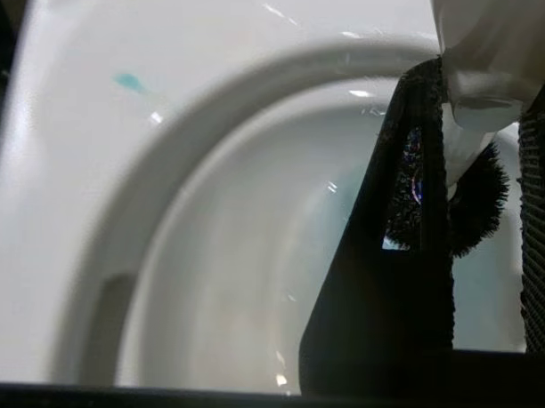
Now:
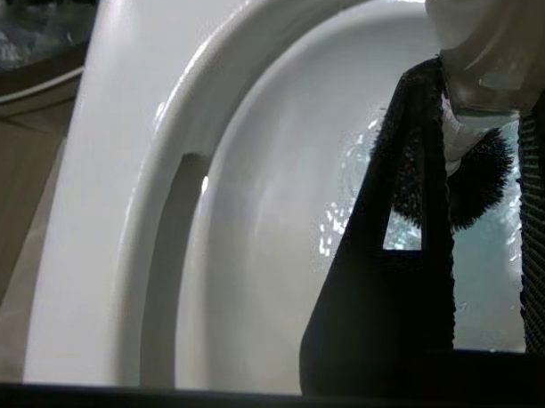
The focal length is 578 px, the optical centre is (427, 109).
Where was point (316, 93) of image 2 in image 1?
[249, 190]
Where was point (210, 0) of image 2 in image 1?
[119, 122]
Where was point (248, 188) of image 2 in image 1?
[184, 296]
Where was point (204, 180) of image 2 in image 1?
[133, 299]
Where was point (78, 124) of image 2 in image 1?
out of view
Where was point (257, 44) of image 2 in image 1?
[176, 157]
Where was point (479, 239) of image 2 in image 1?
hidden
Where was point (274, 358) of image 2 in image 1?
out of view
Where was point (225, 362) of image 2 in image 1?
out of view
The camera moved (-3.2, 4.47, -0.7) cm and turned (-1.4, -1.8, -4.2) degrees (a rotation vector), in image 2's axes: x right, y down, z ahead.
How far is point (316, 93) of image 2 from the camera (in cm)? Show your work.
Match in image 1: (249, 190)
Lens distortion: small
With the camera's turn undone = (249, 190) rotated by (1.4, 1.8, 4.2) degrees = (264, 163)
Shift in y = 163 − 93 = 70 px
Pixels from centre = 163 − 109 = 54 px
Depth = (focal length × move down − pixels from centre × move ahead) / shift = (578 × 4.47 − 54 × (-0.7)) / 70 = (2583.66 − (-37.8)) / 70 = 2621.46 / 70 = 37.4 cm
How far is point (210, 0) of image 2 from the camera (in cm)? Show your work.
Match in image 1: (119, 122)
Lens distortion: small
With the camera's turn undone = (119, 122) rotated by (1.4, 1.8, 4.2) degrees = (142, 86)
Shift in y = 86 − 0 = 86 px
Pixels from centre = 86 − 109 = -23 px
Depth = (focal length × move down − pixels from centre × move ahead) / shift = (578 × 4.47 − (-23) × (-0.7)) / 86 = (2583.66 − 16.1) / 86 = 2567.56 / 86 = 29.9 cm
